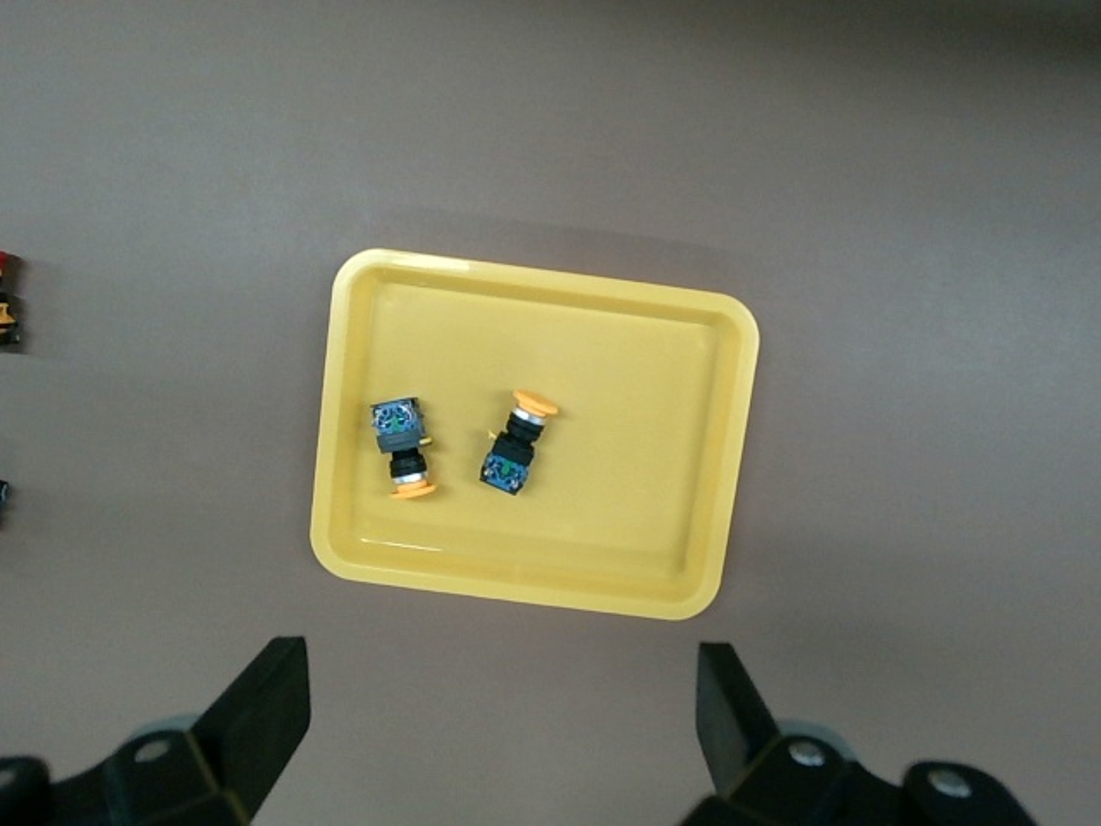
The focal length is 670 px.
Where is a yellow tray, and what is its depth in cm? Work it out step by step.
Position in the image: (616, 525)
Endpoints: (321, 409), (738, 461)
Apparent size = sqrt((738 - 321)^2 + (461 - 409)^2) = 420 px
Actual size ≈ 33.0 cm
Distance from the camera = focal length * actual size / apparent size = 670 * 33.0 / 420 = 52.6 cm
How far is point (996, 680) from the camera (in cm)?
57.2
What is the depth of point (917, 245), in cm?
53.4
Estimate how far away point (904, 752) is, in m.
0.58
